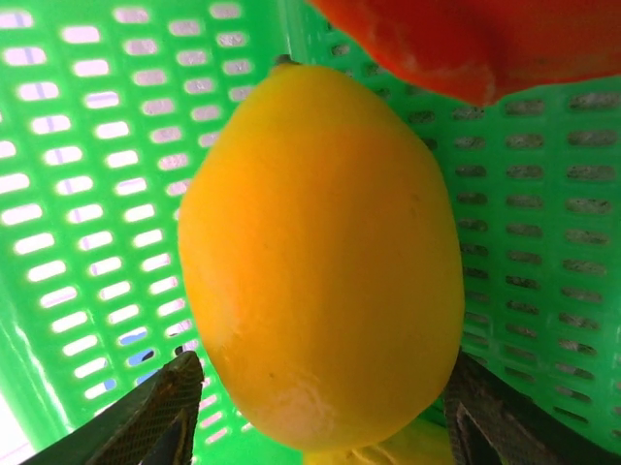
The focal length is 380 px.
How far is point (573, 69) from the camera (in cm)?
6.7
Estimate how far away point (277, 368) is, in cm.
7.4
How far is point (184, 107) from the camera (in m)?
0.10
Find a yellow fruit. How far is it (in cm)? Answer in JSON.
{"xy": [320, 251], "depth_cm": 7.0}
